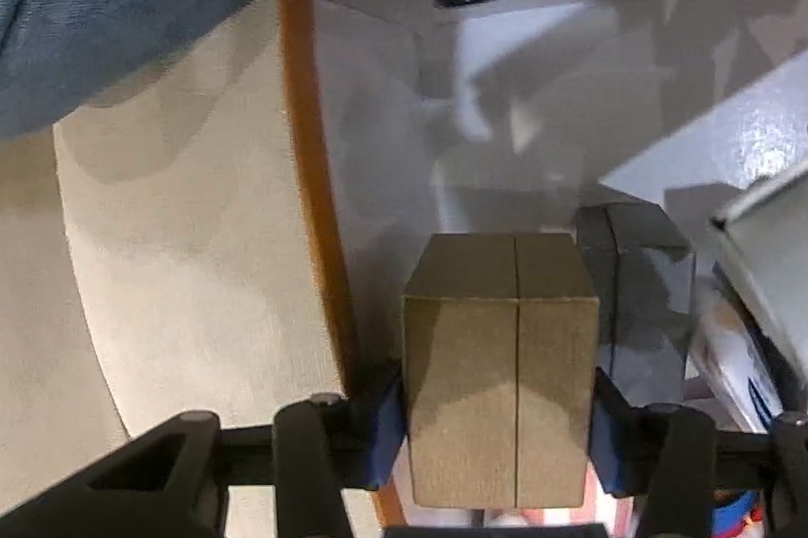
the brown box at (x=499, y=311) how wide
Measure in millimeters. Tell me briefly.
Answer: Somewhere near 38 millimeters.
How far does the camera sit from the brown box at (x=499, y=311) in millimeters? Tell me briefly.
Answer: Close to 115 millimeters.
